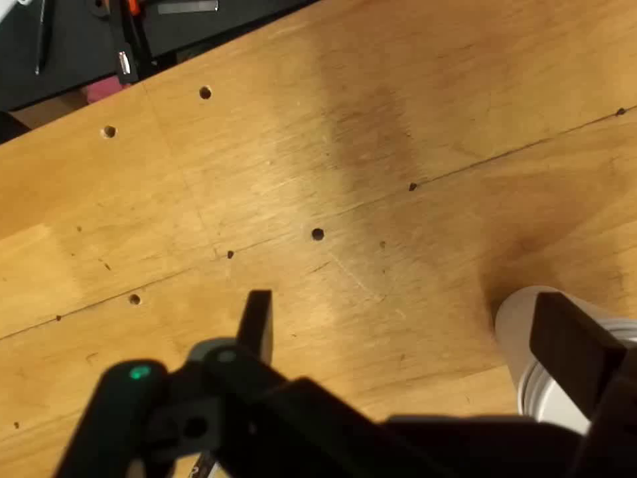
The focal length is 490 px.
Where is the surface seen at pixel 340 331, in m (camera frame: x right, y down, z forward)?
(0.017, 0.072, 0.379)

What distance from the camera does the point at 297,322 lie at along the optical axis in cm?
38.0

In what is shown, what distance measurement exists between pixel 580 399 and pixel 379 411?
273 mm

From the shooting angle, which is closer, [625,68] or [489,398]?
[625,68]

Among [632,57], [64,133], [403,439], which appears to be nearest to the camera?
[403,439]

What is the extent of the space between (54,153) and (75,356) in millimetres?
167

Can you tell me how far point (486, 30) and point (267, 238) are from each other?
0.683ft

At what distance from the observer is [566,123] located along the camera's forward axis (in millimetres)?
333

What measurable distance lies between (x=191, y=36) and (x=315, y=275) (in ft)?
0.882

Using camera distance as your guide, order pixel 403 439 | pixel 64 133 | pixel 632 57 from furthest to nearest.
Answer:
pixel 64 133 → pixel 632 57 → pixel 403 439

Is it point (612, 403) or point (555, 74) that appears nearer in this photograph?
point (612, 403)

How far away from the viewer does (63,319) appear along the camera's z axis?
399 mm

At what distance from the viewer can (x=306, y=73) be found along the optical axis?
0.343 metres

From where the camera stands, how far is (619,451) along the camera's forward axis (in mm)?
78

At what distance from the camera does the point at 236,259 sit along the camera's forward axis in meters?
0.375

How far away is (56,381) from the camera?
41.1cm

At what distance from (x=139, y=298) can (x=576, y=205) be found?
33.7 cm

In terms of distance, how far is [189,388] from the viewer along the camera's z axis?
0.111m

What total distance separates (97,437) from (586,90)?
35.2 centimetres

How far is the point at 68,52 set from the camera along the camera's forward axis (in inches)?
18.93

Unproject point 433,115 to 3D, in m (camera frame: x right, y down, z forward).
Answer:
(0.080, -0.086, 0.340)

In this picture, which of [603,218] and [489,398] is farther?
[489,398]

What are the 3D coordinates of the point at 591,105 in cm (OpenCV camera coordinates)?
(18.3, -8.9, 32.9)
